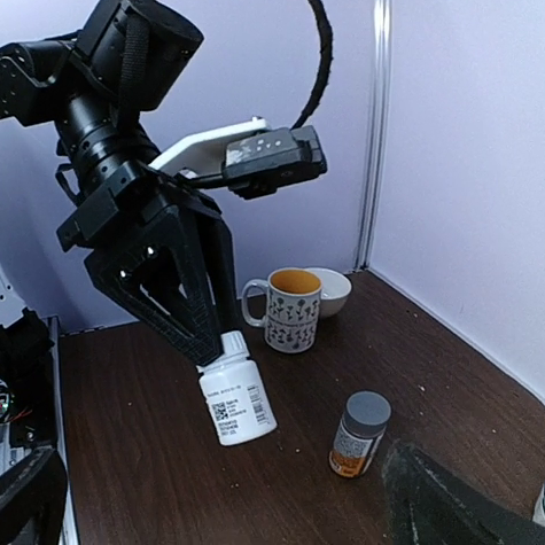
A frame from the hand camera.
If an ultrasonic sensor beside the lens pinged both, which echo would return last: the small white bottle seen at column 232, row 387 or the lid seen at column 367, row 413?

the lid

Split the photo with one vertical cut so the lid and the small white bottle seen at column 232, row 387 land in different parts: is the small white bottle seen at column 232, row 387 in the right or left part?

left

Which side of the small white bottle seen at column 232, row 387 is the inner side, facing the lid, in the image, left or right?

right

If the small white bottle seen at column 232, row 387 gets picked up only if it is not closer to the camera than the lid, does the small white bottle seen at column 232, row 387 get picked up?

no

